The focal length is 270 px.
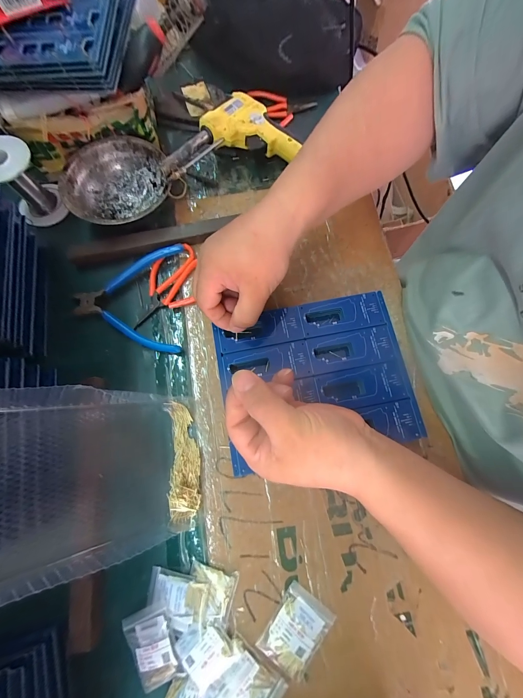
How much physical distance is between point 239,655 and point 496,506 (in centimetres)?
24.9

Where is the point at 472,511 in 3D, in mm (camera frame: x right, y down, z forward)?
(162, 125, 187)

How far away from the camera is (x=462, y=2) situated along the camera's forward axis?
0.704 feet

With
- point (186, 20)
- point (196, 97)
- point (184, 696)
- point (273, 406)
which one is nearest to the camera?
point (273, 406)

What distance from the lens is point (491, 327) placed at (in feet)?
0.758

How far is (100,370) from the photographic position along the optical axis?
308 mm

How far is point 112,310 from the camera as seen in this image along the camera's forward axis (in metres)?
0.332

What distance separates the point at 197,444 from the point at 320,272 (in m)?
0.244

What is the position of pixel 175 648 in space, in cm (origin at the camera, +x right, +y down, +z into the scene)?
(-7.3, 26.2, 22.5)

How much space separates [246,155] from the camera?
37.8cm

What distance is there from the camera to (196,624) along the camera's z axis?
227 millimetres

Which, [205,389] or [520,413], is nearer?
[520,413]

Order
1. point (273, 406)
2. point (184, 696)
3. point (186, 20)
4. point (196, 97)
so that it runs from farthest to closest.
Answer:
point (196, 97) > point (186, 20) > point (184, 696) > point (273, 406)

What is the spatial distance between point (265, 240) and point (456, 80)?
8.08 inches

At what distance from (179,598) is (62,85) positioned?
1.714 feet

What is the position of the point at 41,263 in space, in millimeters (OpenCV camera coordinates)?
(-277, -106, 373)

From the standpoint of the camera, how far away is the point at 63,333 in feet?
1.089

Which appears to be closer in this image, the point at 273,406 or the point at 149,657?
the point at 273,406

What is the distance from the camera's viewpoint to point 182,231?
343 mm

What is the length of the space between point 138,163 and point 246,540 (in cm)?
46.8

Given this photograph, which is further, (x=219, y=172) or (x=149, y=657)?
(x=219, y=172)

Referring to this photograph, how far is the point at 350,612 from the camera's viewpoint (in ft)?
0.737

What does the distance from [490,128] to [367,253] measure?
145mm
